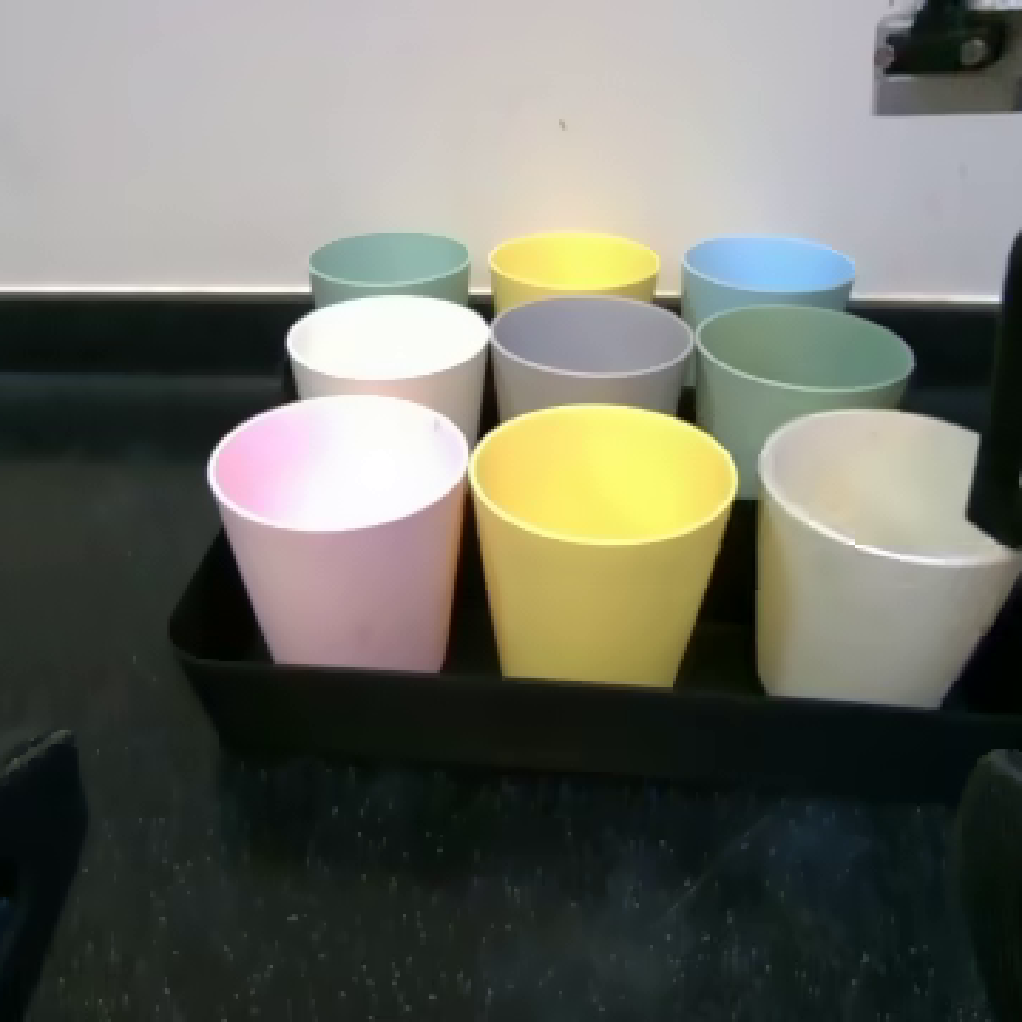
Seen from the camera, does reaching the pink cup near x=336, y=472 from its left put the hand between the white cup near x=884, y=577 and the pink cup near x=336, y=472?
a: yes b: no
b: no
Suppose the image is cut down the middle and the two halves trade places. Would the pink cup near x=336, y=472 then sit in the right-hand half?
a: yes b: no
a: yes
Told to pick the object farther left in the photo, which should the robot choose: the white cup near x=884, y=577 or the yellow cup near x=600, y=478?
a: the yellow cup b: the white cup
a: the yellow cup
